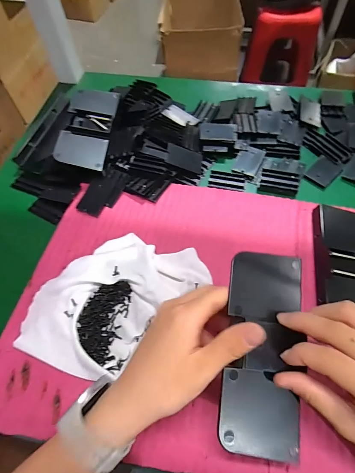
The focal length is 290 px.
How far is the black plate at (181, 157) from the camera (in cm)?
43.4
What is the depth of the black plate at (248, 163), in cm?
43.9
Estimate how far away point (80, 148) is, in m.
0.416
